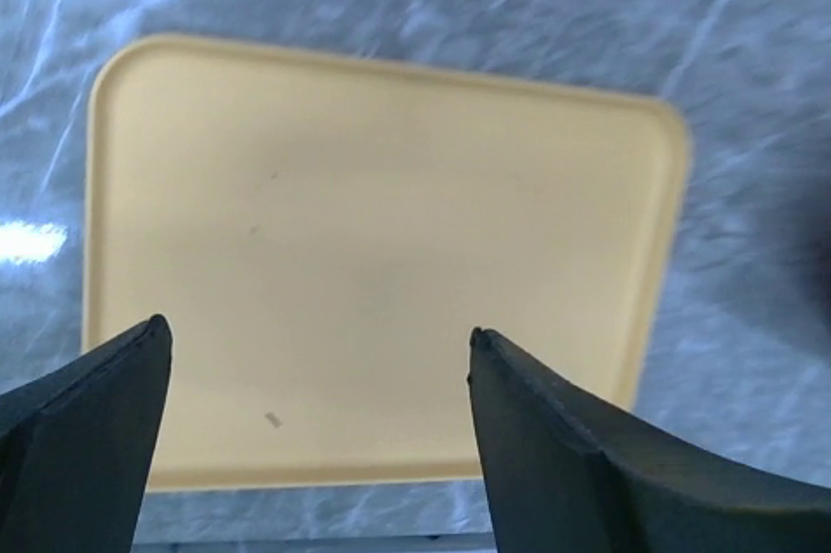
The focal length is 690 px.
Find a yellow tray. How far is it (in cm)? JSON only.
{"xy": [322, 215], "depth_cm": 33.7}
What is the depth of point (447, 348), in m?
0.375
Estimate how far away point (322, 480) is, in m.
0.377
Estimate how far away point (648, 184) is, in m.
0.380
